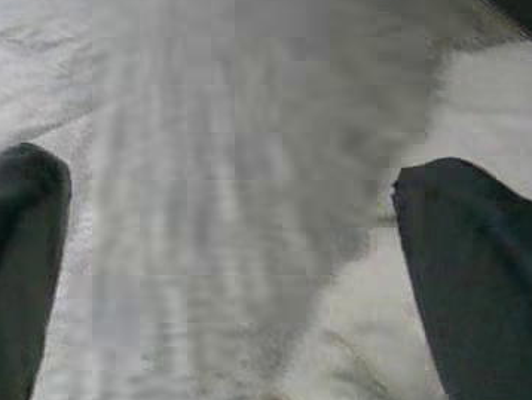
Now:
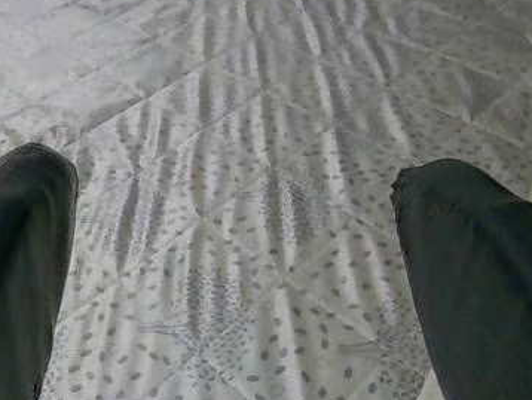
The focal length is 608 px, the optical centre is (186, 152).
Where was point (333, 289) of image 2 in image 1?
[220, 287]
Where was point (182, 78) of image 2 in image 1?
[97, 110]
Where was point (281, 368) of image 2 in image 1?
[172, 348]
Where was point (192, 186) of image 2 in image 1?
[103, 201]
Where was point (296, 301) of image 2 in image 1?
[189, 295]
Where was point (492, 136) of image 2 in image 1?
[357, 172]
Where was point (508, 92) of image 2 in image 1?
[373, 139]
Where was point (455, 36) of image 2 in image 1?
[334, 92]
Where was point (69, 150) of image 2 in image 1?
out of view
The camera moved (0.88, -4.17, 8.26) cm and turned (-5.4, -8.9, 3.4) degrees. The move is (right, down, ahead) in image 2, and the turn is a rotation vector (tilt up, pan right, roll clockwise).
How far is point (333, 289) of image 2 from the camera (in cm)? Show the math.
Same point in image 1: (220, 287)
Lens distortion: small
With the camera's turn undone = (220, 287) rotated by (5.4, 8.9, -3.4) degrees = (321, 225)
Shift in y = 225 − 289 = -64 px
Pixels from centre = 225 − 152 = 73 px
Depth = (focal length × move down − pixels from centre × move ahead) / shift = (608 × (-4.17) − 73 × 8.26) / (-64) = (-2535.36 − 602.98) / (-64) = -3138.34 / (-64) = 49.0 cm
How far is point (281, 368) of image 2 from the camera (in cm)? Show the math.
Same point in image 1: (172, 348)
Lens distortion: small
With the camera's turn undone = (172, 348) rotated by (5.4, 8.9, -3.4) degrees = (276, 286)
Shift in y = 286 − 368 = -82 px
Pixels from centre = 286 − 152 = 134 px
Depth = (focal length × move down − pixels from centre × move ahead) / shift = (608 × (-4.17) − 134 × 8.26) / (-82) = (-2535.36 − 1106.84) / (-82) = -3642.2 / (-82) = 44.4 cm
